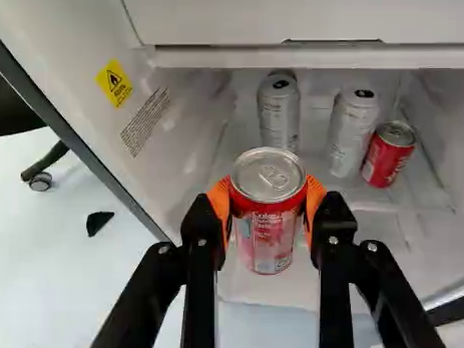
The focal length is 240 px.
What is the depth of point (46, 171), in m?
0.919
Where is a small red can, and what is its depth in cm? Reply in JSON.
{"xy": [393, 141], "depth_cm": 33.6}
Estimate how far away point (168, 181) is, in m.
0.295
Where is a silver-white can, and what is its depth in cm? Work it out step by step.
Pixel: (355, 111)
Edge pixels: (329, 128), (369, 136)
Span in pixels = √((369 − 329)² + (136 − 128)²) = 41 px
Physical span ≈ 5.7 cm
Distance from the camera = focal length × physical span / span in pixels = 240 × 5.7 / 41 = 33.4 cm
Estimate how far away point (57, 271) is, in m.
0.677
